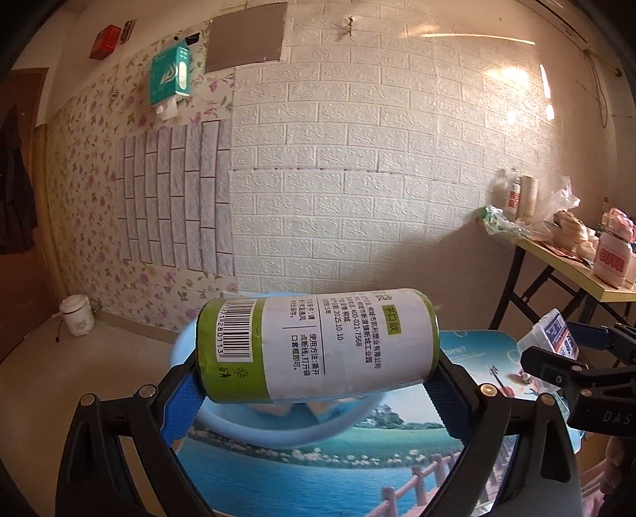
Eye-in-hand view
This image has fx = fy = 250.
Tell me how far into the scene the light-blue plastic basin at pixel (278, 422) sits, measured from the camera. (Unit: millimeters) Tell me briefly.
253 mm from the camera.
Tell me how far into the scene the surface at (356, 421) sits, measured from the camera. (Unit: millimeters) Answer in a sentence.
It's roughly 170 mm from the lens.
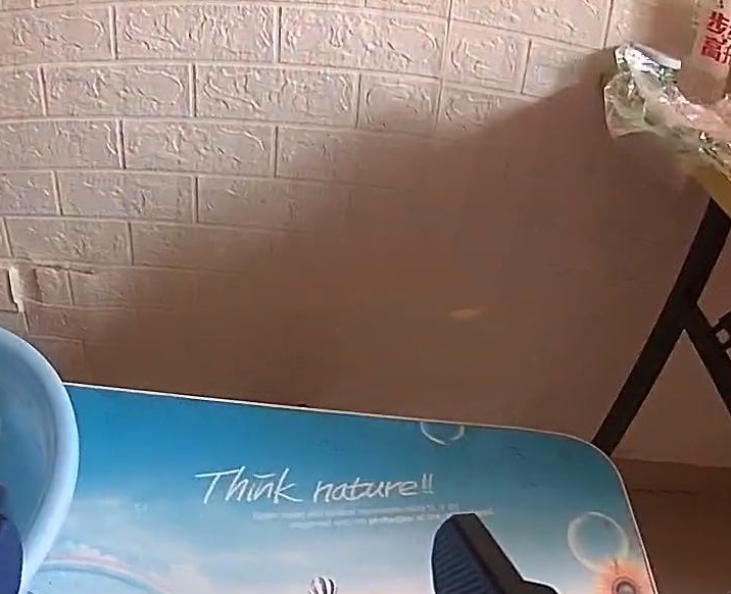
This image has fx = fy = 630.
Tell me how far into the scene the surface at (617, 332) sits, measured from the camera. (Unit: millimeters) Tell me briefly.
930 mm from the camera.
Tell me how far into the scene the surface at (254, 145) sits, measured from the camera. (Unit: millimeters) Answer in a sentence.
It's roughly 755 mm from the lens.
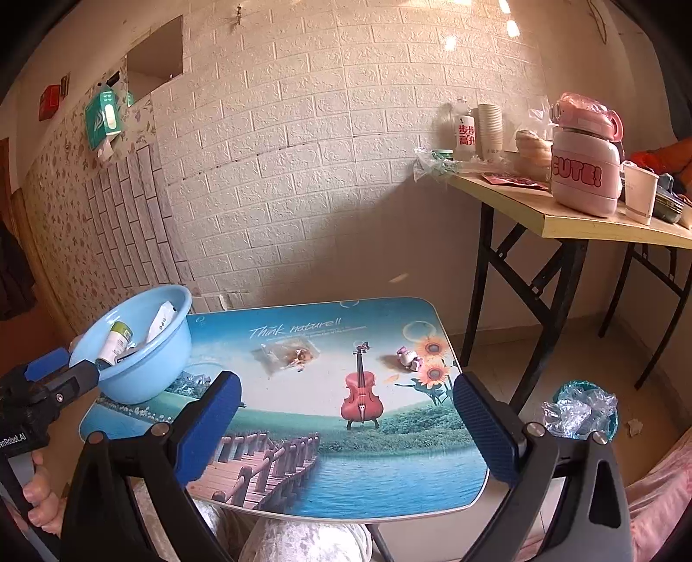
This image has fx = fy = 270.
Tell me how far into the scene the surface at (536, 314) sits, measured from the camera. (Unit: millimeters) Tell me briefly.
439 mm from the camera.
Tell me how far into the scene the surface at (219, 330) sits, measured from the camera. (Unit: millimeters) Answer in a sentence.
It's roughly 433 mm from the lens.
